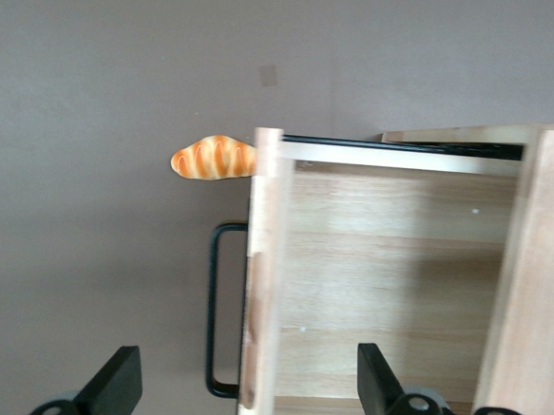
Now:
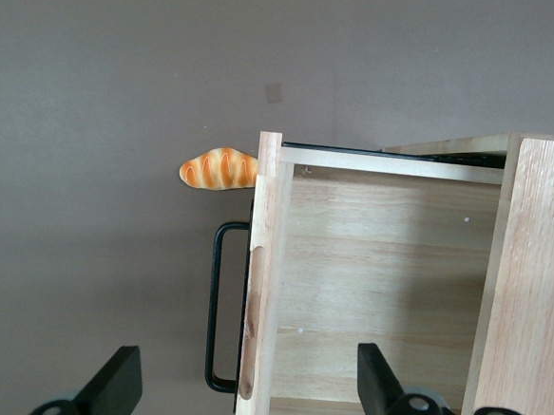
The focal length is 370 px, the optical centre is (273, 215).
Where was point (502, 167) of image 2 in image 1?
[518, 159]
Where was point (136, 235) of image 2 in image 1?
[128, 229]
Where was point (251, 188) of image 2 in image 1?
[247, 178]
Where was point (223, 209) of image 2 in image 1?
[218, 199]
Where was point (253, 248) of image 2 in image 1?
[252, 253]
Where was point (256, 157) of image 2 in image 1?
[251, 145]
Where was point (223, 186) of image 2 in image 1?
[218, 176]
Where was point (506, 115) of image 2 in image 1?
[513, 94]
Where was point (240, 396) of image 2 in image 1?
[243, 405]
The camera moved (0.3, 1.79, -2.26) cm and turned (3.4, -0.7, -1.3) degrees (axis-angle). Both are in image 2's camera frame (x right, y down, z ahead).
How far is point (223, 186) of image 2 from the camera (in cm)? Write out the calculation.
Same point in image 1: (218, 176)
Lens distortion: small
With the camera's turn undone = (218, 176) rotated by (-3.4, 0.7, 1.3) degrees = (223, 197)
Shift in y = 197 − 186 = 11 px
Pixels from centre = 197 − 215 = -18 px
Depth = (focal length × move down − pixels from centre × move ahead) / shift = (370 × 1.79 − (-18) × (-2.26)) / 11 = (662.3 − 40.68) / 11 = 621.62 / 11 = 56.5 cm
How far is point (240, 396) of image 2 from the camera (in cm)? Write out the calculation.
Same point in image 1: (243, 405)
Lens distortion: small
With the camera's turn undone = (243, 405) rotated by (-3.4, 0.7, 1.3) degrees = (242, 433)
Shift in y = 433 − 396 = 37 px
Pixels from centre = 433 − 215 = 218 px
Depth = (focal length × move down − pixels from centre × move ahead) / shift = (370 × 1.79 − 218 × (-2.26)) / 37 = (662.3 − (-492.68)) / 37 = 1154.98 / 37 = 31.2 cm
